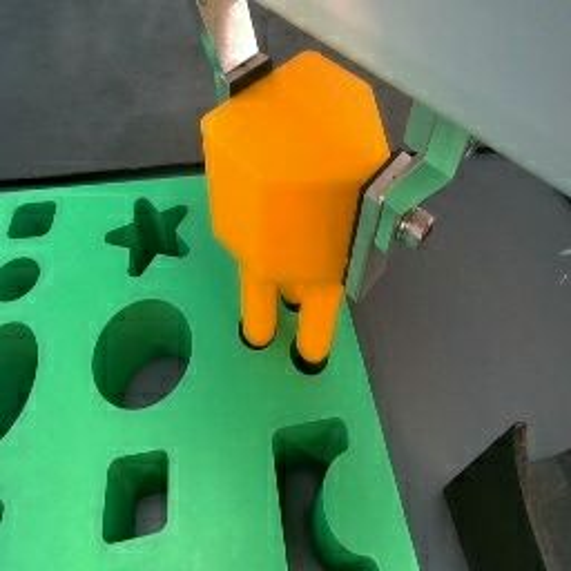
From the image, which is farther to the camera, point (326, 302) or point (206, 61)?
point (206, 61)

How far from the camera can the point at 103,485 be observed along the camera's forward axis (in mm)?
158

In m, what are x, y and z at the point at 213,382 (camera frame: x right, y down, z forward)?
(-0.035, 0.038, 0.187)

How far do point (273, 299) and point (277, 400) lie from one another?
0.042 meters

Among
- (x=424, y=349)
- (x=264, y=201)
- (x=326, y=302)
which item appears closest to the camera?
(x=264, y=201)

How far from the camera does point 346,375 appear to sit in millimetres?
194

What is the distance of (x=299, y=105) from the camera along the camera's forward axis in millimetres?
132

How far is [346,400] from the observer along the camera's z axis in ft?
0.612

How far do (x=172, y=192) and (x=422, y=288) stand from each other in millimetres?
209

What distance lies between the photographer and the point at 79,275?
21.5cm

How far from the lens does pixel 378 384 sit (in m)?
0.248

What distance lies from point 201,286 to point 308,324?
0.258 ft

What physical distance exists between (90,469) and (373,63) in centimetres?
17.1

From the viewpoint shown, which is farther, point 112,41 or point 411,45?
point 112,41

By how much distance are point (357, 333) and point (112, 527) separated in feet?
0.603

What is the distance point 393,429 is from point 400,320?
71 mm

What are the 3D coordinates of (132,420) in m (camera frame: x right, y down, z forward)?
(-0.073, 0.050, 0.174)

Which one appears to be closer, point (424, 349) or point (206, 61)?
point (424, 349)

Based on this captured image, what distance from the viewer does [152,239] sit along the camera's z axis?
0.868 ft

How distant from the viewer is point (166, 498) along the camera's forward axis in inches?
7.73

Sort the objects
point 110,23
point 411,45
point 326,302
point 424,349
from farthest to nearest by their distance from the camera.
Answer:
point 110,23 > point 424,349 > point 326,302 > point 411,45

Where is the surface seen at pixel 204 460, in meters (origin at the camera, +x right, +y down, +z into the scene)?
(-0.036, 0.062, 0.167)

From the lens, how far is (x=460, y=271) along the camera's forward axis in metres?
0.306
